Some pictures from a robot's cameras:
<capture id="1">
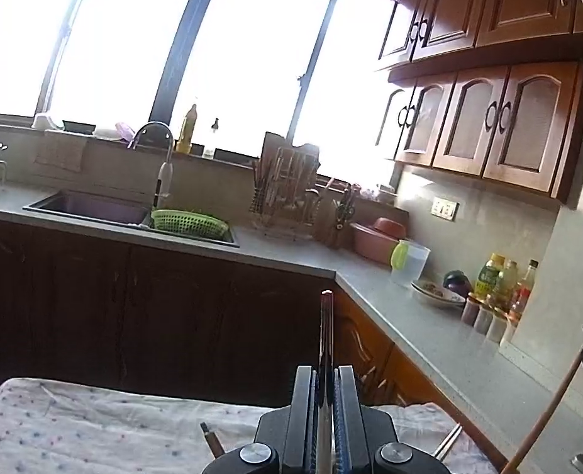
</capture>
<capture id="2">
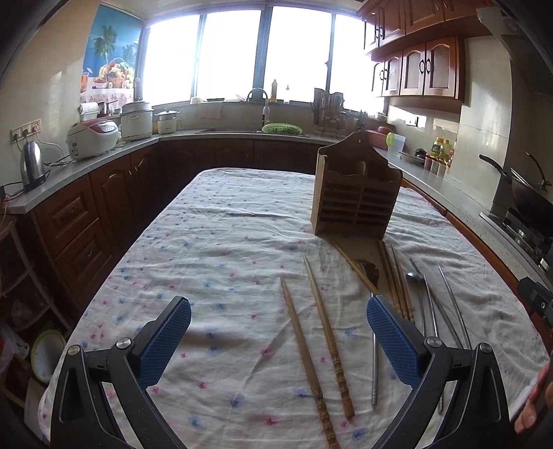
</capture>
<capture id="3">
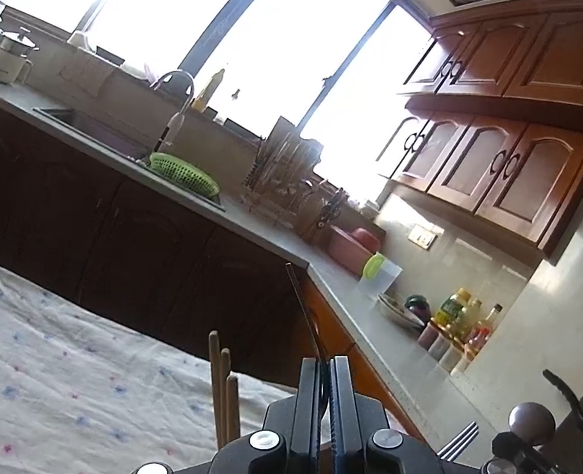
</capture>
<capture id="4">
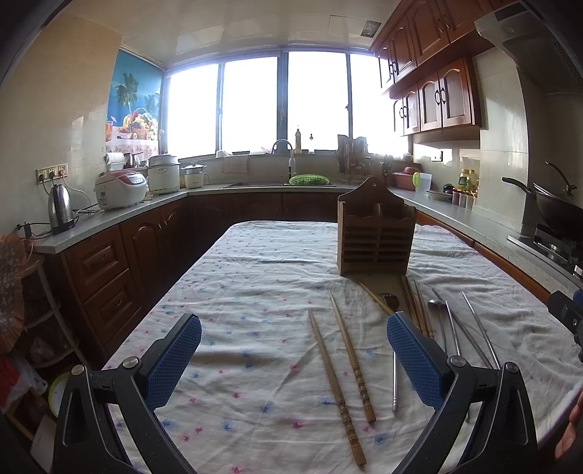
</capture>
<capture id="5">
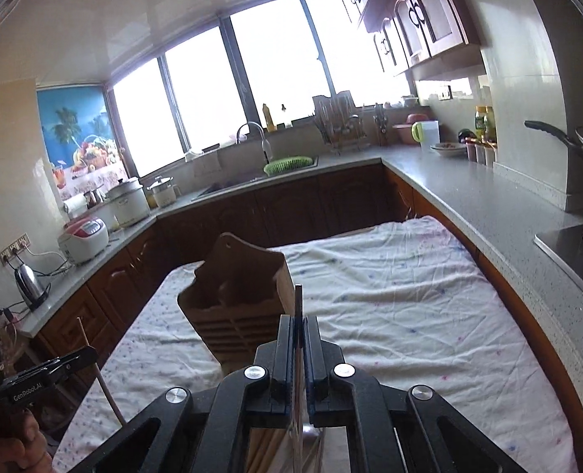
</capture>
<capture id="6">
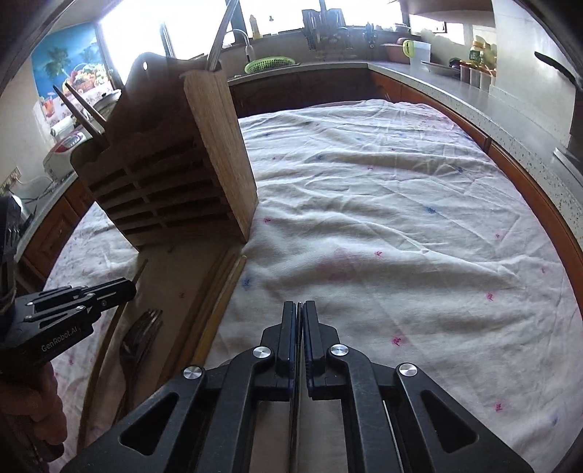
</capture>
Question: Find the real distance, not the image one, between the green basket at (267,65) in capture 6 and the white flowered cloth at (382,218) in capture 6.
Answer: The distance is about 1.2 m.

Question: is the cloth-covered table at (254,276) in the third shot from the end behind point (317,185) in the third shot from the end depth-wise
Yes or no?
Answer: no

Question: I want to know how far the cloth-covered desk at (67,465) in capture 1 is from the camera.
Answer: I'd estimate 0.3 m.

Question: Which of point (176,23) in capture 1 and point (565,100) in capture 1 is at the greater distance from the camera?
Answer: My answer is point (176,23) in capture 1.

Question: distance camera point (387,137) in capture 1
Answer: Around 1.8 m.

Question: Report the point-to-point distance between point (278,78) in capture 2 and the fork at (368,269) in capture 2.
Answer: It comes to 2.0 m.

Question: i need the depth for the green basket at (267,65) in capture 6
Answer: The camera is 0.9 m from the green basket at (267,65) in capture 6.

